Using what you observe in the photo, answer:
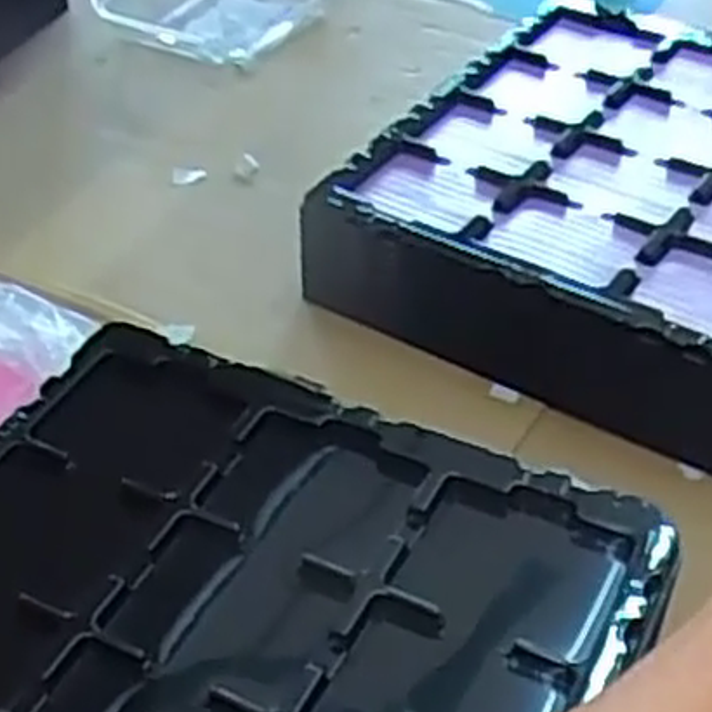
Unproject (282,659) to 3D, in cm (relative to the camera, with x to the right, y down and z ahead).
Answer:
(-3.3, 13.7, 54.1)

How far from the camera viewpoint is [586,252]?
797 millimetres

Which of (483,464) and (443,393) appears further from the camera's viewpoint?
(443,393)

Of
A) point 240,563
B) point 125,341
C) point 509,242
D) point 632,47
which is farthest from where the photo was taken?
point 632,47

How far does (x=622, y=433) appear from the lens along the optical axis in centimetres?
78.6

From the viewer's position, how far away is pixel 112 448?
0.621m

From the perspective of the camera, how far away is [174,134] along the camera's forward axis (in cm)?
106.7

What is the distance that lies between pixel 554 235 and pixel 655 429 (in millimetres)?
145

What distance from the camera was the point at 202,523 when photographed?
0.586 m

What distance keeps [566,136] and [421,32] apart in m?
0.355

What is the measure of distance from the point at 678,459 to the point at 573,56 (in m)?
0.373

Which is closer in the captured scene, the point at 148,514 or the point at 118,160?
the point at 148,514

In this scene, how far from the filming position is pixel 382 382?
2.681ft

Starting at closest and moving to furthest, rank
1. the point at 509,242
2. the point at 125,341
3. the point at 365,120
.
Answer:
1. the point at 125,341
2. the point at 509,242
3. the point at 365,120

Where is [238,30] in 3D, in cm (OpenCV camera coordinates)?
(-11.8, -32.6, 120.9)

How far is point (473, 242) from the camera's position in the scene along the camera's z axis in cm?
79.9

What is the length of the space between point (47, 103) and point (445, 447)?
0.624 metres

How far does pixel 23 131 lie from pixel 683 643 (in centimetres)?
84.8

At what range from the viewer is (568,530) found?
0.597 metres

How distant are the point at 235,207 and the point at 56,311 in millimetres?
237

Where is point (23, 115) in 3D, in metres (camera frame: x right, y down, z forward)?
(-0.297, -0.215, 1.063)

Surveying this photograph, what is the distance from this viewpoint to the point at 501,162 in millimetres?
896

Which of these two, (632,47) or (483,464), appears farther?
(632,47)
